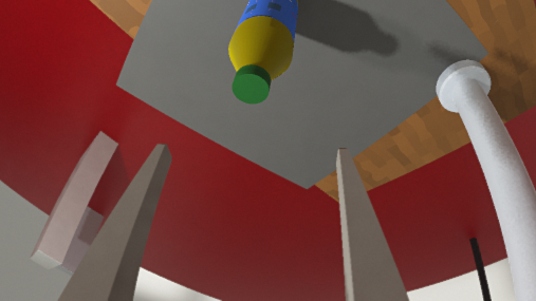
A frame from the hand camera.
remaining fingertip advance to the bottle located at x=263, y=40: 13.4 cm
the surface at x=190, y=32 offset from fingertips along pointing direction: 28.3 cm
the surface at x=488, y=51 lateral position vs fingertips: 31.1 cm right
